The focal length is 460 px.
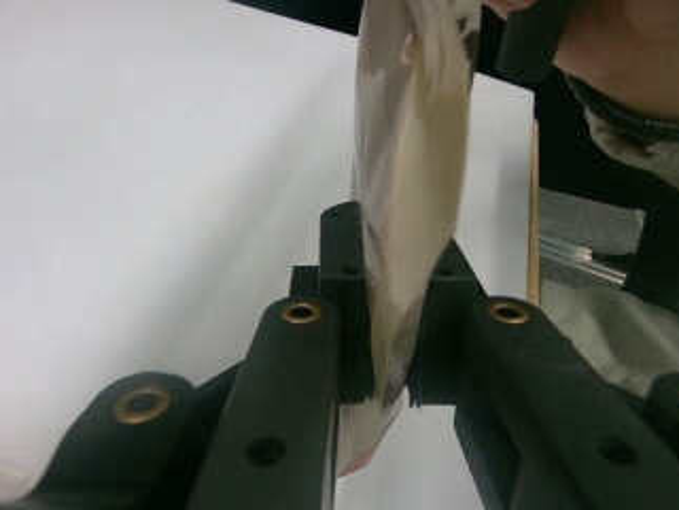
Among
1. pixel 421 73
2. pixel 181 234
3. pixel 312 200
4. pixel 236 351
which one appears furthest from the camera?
pixel 312 200

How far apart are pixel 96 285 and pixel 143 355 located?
4.9cm

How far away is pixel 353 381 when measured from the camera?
8.6cm

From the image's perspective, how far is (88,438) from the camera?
54 mm

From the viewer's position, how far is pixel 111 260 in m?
0.243

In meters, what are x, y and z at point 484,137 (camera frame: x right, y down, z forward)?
(0.129, -0.105, 0.408)

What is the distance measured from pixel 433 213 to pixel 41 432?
18.3cm

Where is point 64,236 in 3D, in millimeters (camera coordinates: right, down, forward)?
(-147, -10, 248)

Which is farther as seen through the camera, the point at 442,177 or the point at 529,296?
the point at 529,296

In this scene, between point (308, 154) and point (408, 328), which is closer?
point (408, 328)

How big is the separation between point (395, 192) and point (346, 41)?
0.483 metres

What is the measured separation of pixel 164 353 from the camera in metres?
0.210

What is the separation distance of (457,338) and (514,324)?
13 millimetres

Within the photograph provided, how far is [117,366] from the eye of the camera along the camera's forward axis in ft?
0.664

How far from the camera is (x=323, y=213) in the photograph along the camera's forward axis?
11.0 centimetres

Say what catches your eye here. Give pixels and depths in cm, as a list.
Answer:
- packet (410,137): 7.1 cm

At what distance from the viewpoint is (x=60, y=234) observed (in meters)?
0.248

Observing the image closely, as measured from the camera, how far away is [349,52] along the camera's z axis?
486 mm
